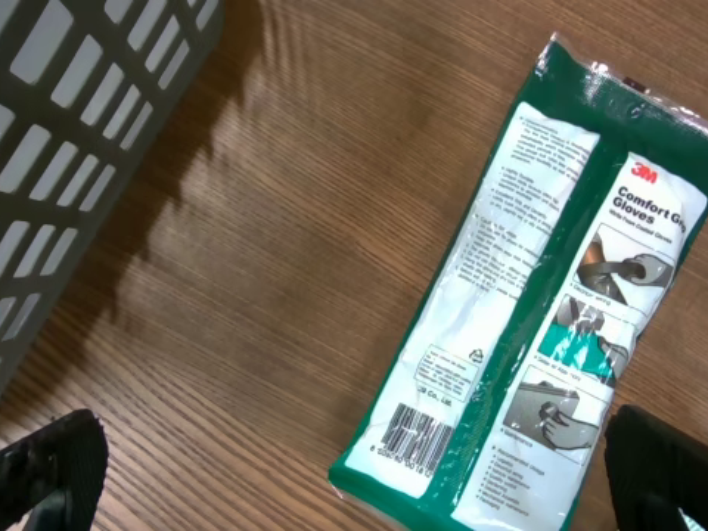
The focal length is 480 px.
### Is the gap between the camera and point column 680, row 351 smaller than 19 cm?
no

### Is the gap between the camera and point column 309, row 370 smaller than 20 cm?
no

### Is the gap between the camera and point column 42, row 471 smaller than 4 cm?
no

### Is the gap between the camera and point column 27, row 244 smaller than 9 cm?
no

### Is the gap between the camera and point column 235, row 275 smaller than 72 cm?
yes

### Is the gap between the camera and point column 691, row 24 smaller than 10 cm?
no

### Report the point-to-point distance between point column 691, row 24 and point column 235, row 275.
~33.3 cm

